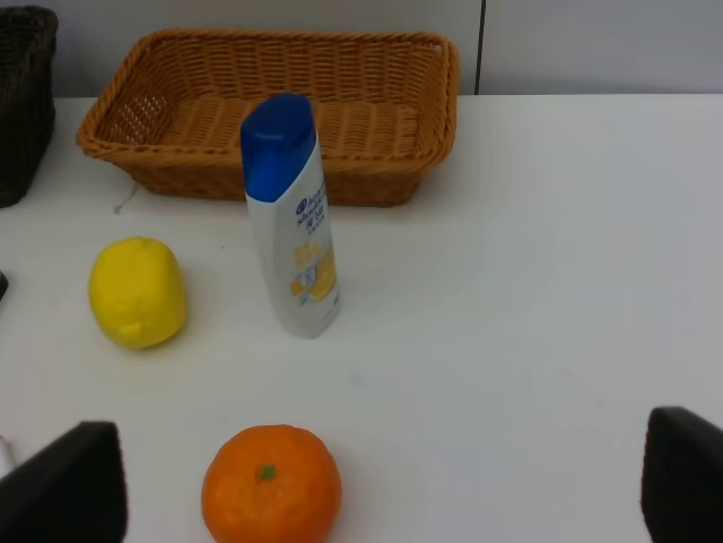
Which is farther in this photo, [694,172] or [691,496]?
[694,172]

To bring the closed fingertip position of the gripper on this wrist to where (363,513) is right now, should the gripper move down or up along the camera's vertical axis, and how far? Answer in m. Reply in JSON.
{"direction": "down", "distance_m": 0.103}

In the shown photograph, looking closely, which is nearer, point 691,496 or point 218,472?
point 691,496

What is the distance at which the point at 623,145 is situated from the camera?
58.4 cm

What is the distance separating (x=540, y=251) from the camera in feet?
1.674

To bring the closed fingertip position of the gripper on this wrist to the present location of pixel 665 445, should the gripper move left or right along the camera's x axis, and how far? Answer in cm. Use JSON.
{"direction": "right", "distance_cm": 4.5}

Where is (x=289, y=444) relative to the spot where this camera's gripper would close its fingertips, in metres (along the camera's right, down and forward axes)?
(-0.042, 0.059, 0.246)

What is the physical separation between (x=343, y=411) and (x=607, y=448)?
159 mm

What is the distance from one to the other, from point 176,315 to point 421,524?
211 mm

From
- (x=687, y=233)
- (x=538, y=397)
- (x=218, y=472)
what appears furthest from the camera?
(x=687, y=233)

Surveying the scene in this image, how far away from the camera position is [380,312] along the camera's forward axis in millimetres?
483

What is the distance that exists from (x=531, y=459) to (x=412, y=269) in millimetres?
166

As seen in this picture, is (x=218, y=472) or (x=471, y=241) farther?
(x=471, y=241)

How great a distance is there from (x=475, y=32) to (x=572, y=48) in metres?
0.090

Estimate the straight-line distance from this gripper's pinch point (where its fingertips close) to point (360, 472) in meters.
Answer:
0.297

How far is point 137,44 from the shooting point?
0.605m

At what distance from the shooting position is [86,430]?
11.1cm

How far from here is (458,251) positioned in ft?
1.698

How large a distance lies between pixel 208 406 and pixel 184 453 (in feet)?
0.109

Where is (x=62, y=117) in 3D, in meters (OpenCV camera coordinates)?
(-0.291, -0.156, 0.675)

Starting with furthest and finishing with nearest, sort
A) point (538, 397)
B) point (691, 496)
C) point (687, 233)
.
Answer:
point (687, 233) > point (538, 397) > point (691, 496)

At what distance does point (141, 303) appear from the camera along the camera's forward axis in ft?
1.452

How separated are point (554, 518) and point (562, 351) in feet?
0.373

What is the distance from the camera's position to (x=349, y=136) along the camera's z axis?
615mm

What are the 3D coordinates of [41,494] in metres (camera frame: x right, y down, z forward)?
(-0.043, 0.030, 0.093)

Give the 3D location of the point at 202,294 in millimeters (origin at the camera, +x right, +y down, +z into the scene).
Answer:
(-116, 14, 507)

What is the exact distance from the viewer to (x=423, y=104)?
61.2cm
